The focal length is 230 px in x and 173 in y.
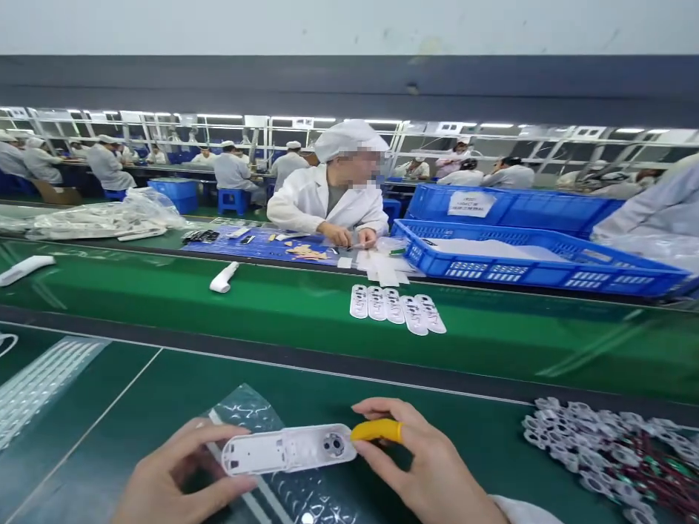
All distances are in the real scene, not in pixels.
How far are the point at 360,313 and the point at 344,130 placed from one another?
2.410ft

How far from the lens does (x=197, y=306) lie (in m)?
0.399

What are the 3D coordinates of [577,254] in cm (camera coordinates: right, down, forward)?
(74.9, -3.5, 100.6)

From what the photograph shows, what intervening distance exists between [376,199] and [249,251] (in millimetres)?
641

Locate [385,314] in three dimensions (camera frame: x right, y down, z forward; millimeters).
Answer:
(69, 143, 506)

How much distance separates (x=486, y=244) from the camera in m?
1.044

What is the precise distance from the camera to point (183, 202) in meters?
2.418

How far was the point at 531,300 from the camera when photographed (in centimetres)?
78.2

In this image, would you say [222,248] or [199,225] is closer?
[222,248]

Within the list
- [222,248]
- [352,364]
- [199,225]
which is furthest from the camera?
[199,225]

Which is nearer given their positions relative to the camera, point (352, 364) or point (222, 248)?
point (352, 364)

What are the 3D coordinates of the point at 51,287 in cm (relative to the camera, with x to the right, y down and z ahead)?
(-62.9, 7.5, 34.7)

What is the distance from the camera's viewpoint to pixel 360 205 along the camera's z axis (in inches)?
39.82

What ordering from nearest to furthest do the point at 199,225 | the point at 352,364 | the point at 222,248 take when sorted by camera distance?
the point at 352,364 → the point at 222,248 → the point at 199,225

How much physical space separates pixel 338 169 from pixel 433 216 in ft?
3.747

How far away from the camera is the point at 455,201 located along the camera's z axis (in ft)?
5.828

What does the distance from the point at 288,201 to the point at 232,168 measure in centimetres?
246.3

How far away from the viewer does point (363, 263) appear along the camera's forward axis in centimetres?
70.0

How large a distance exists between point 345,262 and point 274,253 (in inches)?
8.56

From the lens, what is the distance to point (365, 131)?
0.751 meters

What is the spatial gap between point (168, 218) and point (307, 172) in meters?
0.600

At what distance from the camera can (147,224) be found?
0.733 m
